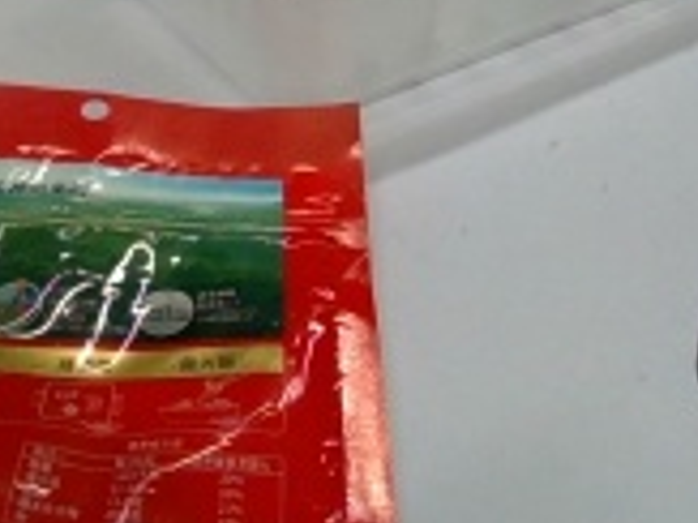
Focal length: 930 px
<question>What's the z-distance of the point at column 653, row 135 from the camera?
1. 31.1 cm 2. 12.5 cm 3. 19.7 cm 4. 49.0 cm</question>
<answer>1.</answer>
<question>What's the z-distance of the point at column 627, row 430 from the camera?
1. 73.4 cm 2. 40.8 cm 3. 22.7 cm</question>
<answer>3.</answer>
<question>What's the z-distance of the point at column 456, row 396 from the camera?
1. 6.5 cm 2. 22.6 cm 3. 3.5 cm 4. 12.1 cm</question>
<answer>2.</answer>
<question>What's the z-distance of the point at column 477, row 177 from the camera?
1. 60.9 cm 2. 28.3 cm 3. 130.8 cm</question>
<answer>2.</answer>
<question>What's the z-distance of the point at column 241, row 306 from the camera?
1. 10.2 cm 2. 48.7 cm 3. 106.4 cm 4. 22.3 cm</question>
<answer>4.</answer>
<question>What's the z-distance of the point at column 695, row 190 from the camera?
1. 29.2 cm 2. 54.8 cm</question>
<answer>1.</answer>
